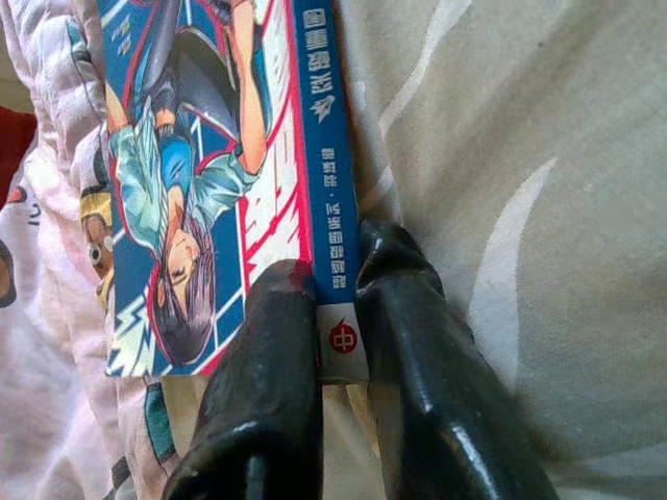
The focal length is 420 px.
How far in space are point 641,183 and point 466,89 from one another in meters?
0.035

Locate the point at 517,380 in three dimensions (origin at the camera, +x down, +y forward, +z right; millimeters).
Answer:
(25, 79, 36)

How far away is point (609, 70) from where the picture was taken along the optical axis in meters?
0.066

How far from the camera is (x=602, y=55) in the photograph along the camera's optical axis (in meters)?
0.066

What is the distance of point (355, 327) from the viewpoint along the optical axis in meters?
0.092

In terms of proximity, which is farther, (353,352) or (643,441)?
(353,352)

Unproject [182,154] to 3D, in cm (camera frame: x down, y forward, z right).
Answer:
(-3.7, 16.5, -5.7)

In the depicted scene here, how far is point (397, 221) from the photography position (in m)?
0.097

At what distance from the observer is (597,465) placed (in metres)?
0.073

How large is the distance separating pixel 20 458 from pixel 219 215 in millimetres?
264

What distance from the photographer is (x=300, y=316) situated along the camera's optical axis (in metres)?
0.072

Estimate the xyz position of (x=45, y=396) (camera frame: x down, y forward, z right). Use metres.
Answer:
(0.104, 0.294, -0.198)

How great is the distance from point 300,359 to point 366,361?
3.1cm

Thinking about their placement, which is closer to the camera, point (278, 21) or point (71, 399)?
point (278, 21)

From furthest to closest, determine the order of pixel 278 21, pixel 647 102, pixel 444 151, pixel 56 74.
1. pixel 56 74
2. pixel 278 21
3. pixel 444 151
4. pixel 647 102

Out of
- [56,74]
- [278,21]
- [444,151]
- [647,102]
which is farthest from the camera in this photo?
[56,74]

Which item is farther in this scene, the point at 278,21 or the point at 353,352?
the point at 278,21

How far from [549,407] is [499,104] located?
0.184 ft

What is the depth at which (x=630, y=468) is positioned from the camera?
0.070m

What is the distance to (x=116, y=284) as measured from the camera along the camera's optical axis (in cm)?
19.7

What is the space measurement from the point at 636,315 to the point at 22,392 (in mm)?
360

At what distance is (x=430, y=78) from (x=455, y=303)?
0.156 ft

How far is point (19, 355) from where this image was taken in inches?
12.15
